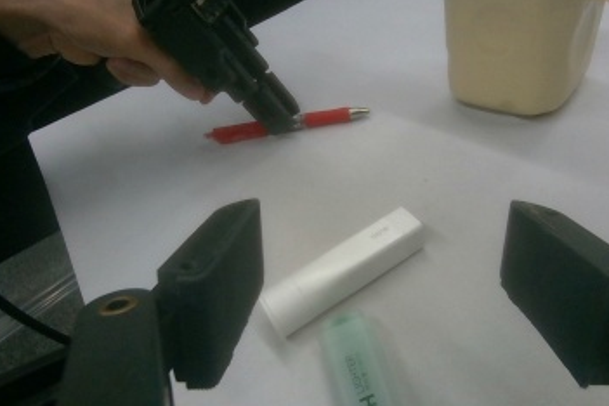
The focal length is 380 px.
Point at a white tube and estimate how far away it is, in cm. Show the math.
Location: (382, 245)
Endpoints: (270, 317), (418, 221)
Size in the image = √((418 - 270)² + (317 - 221)²) = 176 px
True size ≈ 8.6 cm
Depth = focal length · true size / size in the image = 380 · 8.6 / 176 = 18.6 cm
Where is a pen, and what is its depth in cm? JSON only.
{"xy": [242, 132], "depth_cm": 32.5}
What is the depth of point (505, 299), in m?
0.176
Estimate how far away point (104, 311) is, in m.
0.062
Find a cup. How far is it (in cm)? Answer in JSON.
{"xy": [521, 32], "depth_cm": 22.3}
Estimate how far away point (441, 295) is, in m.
0.185
